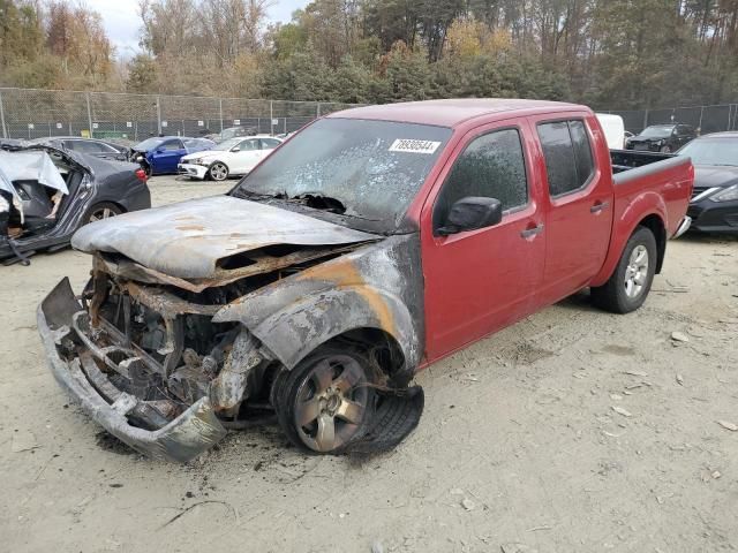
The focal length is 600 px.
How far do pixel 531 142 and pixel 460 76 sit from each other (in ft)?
146

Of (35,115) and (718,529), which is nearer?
(718,529)

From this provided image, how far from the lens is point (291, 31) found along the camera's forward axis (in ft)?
205

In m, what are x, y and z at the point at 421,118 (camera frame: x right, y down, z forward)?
(0.33, -1.01, 3.83)

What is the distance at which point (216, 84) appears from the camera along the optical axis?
1741 inches

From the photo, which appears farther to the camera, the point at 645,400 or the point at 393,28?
the point at 393,28

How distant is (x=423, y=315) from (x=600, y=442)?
1274 mm

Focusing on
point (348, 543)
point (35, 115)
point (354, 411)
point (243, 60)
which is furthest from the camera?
point (243, 60)

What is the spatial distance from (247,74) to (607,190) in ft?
144

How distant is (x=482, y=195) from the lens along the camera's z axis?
3.65 m

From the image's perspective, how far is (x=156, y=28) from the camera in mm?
55562

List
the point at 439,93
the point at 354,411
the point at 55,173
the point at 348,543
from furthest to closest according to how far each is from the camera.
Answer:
the point at 439,93, the point at 55,173, the point at 354,411, the point at 348,543

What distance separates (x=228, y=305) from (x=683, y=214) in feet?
16.6

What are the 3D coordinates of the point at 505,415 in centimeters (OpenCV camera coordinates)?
(86, 87, 377)

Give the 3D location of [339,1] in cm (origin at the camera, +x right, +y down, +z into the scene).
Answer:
(-289, -2705, 5916)

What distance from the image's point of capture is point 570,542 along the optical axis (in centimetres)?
269

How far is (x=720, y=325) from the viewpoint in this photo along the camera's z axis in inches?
209

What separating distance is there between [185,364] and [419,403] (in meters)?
1.41

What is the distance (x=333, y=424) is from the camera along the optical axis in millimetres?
3225

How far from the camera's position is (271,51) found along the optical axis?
2346 inches

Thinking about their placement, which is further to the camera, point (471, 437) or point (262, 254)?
point (471, 437)

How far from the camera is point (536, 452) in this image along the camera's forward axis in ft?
11.1

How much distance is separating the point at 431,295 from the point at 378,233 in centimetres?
48
